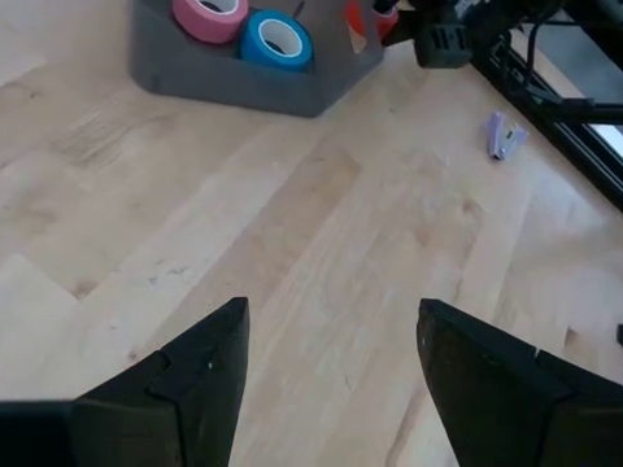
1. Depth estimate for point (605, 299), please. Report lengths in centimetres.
51.6
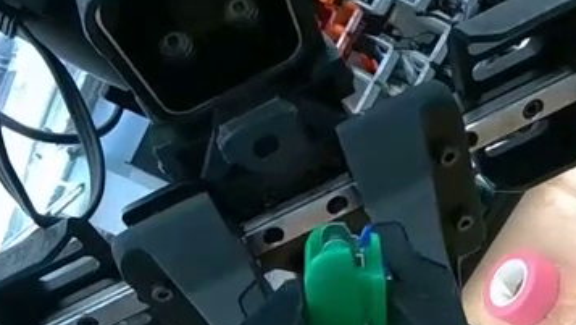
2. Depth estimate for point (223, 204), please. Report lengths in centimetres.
14.7
